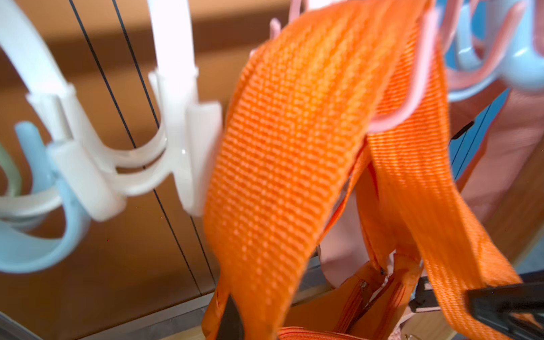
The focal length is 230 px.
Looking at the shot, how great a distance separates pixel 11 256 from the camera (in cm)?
6.3

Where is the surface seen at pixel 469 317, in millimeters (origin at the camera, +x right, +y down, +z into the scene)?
(115, 81, 150)

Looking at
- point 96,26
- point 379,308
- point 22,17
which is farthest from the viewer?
point 379,308

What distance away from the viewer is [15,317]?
0.365 m

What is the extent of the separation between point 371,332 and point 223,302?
21.0 cm

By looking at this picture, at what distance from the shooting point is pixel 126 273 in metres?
0.398

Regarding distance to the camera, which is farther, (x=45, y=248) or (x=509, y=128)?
(x=509, y=128)

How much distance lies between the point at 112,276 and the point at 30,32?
44.8 cm

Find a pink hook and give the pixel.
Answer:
(414,103)

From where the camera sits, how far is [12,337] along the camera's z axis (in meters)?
0.368

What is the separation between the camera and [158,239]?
381 mm

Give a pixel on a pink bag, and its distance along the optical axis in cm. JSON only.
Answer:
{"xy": [508, 145], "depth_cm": 19.0}

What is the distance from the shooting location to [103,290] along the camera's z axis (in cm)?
40.1

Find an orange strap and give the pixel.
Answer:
(281, 173)

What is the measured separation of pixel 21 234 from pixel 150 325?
0.524 meters

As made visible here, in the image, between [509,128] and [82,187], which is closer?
[82,187]

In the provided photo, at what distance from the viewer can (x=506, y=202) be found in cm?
22.4

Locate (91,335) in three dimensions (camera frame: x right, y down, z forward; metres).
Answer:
(-0.383, 0.328, 0.450)

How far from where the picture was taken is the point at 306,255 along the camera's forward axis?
5.9 centimetres

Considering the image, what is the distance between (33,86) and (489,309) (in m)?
0.234

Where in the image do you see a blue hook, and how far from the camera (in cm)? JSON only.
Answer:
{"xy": [1, 243], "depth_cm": 6.3}
